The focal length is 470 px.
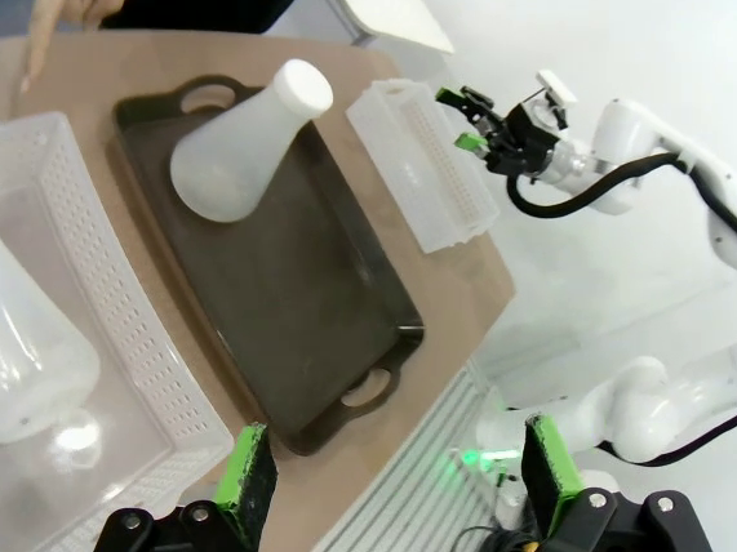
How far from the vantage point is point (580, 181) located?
0.66 meters

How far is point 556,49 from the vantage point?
52.21 inches

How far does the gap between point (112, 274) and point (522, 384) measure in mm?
1781

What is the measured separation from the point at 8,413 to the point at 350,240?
467 mm

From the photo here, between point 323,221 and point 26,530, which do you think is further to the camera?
point 323,221

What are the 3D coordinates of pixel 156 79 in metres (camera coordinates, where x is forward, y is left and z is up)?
(0.469, 0.243, 0.227)

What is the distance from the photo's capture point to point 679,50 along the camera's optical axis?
3.646ft

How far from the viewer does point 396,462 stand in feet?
2.41

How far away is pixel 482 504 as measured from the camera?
0.86m

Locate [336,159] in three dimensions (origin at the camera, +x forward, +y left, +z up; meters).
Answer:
(0.668, 0.047, 0.170)

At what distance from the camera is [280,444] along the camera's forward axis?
1.398ft

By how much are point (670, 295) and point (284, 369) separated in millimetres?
1463

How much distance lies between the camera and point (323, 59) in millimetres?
749

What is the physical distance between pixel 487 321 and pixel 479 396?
0.25 metres

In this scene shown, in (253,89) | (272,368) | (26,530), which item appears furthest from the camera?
(253,89)

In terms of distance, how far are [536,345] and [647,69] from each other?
1.10 meters

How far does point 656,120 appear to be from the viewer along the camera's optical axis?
22.82 inches

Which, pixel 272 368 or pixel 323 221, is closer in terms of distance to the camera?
pixel 272 368

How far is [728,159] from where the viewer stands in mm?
1140

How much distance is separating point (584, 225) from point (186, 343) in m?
1.44

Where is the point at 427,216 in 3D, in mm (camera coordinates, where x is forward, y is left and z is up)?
(721, -92, 94)

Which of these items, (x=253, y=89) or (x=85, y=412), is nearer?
(x=85, y=412)

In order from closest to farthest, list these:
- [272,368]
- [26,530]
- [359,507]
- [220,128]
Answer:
1. [26,530]
2. [220,128]
3. [272,368]
4. [359,507]
